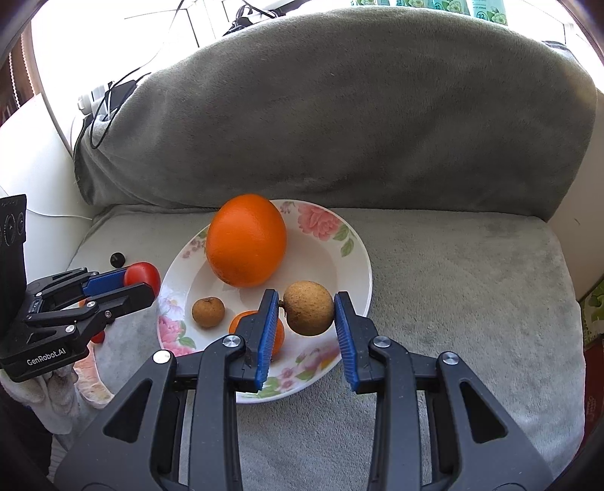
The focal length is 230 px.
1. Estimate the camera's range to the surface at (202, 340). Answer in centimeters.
about 16.0 centimeters
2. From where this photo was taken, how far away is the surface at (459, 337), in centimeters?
about 12.9 centimeters
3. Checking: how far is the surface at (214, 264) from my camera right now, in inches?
about 6.7 inches
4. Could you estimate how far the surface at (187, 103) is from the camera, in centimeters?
about 17.0 centimeters
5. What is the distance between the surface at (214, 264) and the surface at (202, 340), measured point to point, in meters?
about 0.063 meters
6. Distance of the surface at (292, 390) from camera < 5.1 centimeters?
no
